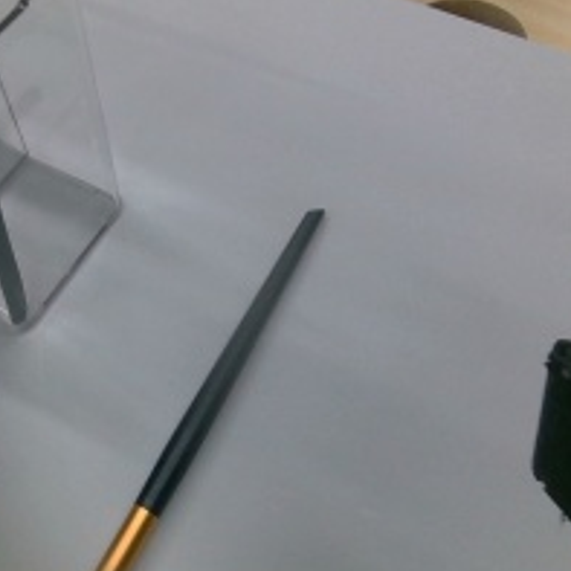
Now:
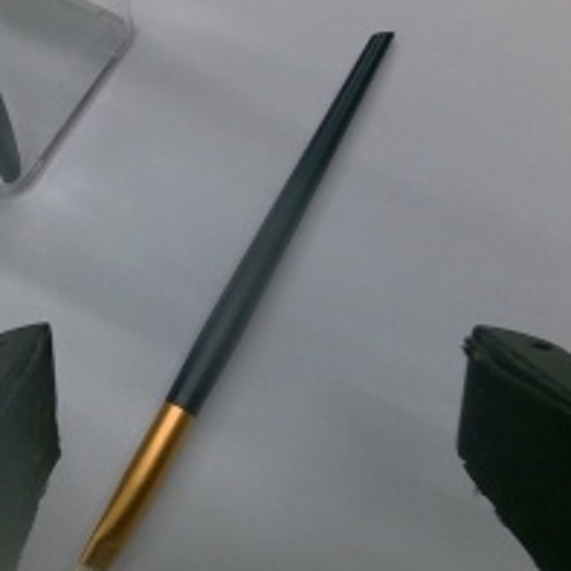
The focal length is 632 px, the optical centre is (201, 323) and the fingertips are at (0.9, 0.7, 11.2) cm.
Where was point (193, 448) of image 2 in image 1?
[158, 544]
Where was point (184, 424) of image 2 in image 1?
[149, 524]
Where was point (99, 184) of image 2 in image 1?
[90, 326]
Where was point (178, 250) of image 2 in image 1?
[150, 380]
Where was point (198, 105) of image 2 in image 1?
[171, 265]
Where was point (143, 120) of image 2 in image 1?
[128, 276]
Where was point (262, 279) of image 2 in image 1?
[218, 401]
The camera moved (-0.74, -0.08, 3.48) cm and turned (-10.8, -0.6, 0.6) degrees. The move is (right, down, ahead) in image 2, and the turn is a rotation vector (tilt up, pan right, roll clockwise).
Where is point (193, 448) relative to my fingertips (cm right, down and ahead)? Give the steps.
In image 1: (158, 544)
Lens distortion: small, but the parallax is too slight for a reliable depth
Estimated depth ≈ 13.4 cm
Right of the camera = (x − centre x) × depth ÷ focal length = (193 − 201) × 13.4 ÷ 632 = -0.2 cm
Down from the camera = (y − centre y) × depth ÷ focal length = (448 − 323) × 13.4 ÷ 632 = 2.7 cm
From the fingertips = (right, down, depth) − fingertips = (-0.2, 2.7, 13.4) − (0.9, 0.7, 11.2) = (-1.1, 2.0, 2.2) cm
If I closed now, would that point be between the fingertips? no
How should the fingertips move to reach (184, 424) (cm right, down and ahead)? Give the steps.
In image 1: (149, 524)
Lens distortion: small, but the parallax is too slight for a reliable depth
Estimated depth ≈ 13.1 cm
Right of the camera = (x − centre x) × depth ÷ focal length = (184 − 201) × 13.1 ÷ 632 = -0.4 cm
Down from the camera = (y − centre y) × depth ÷ focal length = (424 − 323) × 13.1 ÷ 632 = 2.1 cm
From the fingertips = (right, down, depth) − fingertips = (-0.4, 2.1, 13.1) − (0.9, 0.7, 11.2) = (-1.3, 1.4, 1.9) cm
If I closed now, would that point be between the fingertips? no
